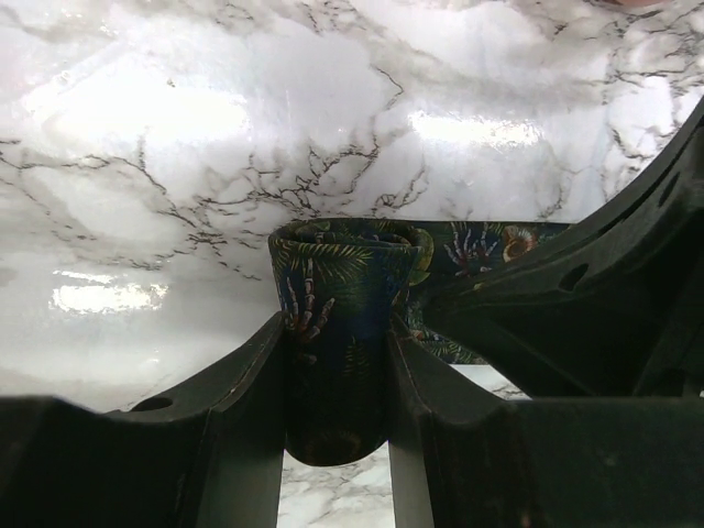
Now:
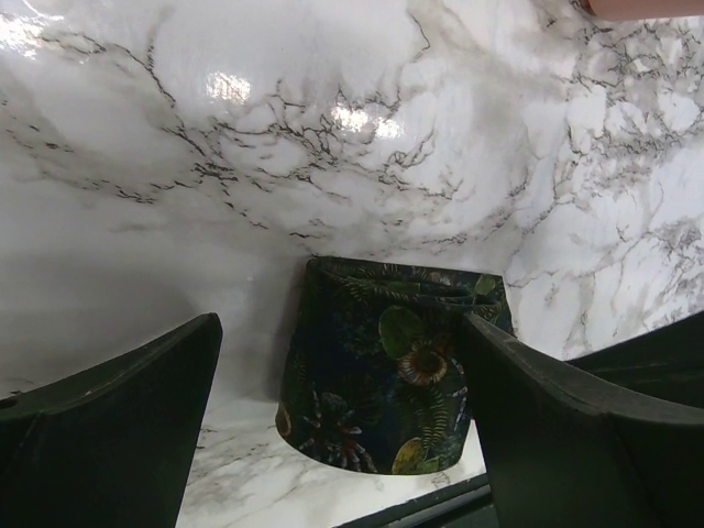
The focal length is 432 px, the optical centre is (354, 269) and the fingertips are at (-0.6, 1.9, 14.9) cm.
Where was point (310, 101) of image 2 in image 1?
[283, 166]
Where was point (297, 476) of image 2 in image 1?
[329, 502]
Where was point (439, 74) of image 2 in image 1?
[420, 113]
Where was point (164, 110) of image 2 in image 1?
[158, 197]
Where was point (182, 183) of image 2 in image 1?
[180, 251]
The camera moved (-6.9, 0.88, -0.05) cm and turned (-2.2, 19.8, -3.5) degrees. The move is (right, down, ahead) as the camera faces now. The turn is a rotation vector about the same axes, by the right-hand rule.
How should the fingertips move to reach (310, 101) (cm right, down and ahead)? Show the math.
Match in image 1: (283, 166)
Lens distortion: small
With the camera's turn undone = (283, 166) rotated by (2.2, -19.8, 3.5) degrees = (120, 124)
Shift in x = 120 - 310 = -190 px
Pixels from centre = 120 - 354 = -234 px
Depth = (focal length * move right - pixels from centre * move ahead) / shift = (432 * (-6.9) - (-234) * (-0.05)) / (-190) = (-2980.8 - 11.7) / (-190) = -2992.5 / (-190) = 15.8 cm
Right of the camera = (x - centre x) * depth / focal length = (310 - 354) * 15.8 / 432 = -1.6 cm
Down from the camera = (y - centre y) * depth / focal length = (101 - 269) * 15.8 / 432 = -6.1 cm
From the fingertips = (right, down, depth) - fingertips = (-1.6, -6.1, 15.8) - (-0.6, 1.9, 14.9) = (-1.0, -8.0, 0.9) cm
Is that point where the fingertips would close? no
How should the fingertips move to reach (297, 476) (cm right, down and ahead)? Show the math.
Match in image 1: (329, 502)
Lens distortion: small
With the camera's turn undone = (329, 502) rotated by (2.2, -19.8, 3.5) degrees = (157, 494)
Shift in x = 157 - 297 = -140 px
Pixels from centre = 157 - 354 = -197 px
Depth = (focal length * move right - pixels from centre * move ahead) / shift = (432 * (-6.9) - (-197) * (-0.05)) / (-140) = (-2980.8 - 9.85) / (-140) = -2990.65 / (-140) = 21.4 cm
Right of the camera: about -2.9 cm
Down from the camera: about 10.4 cm
From the fingertips = (right, down, depth) - fingertips = (-2.9, 10.4, 21.4) - (-0.6, 1.9, 14.9) = (-2.3, 8.5, 6.5) cm
Is that point where the fingertips would close? no
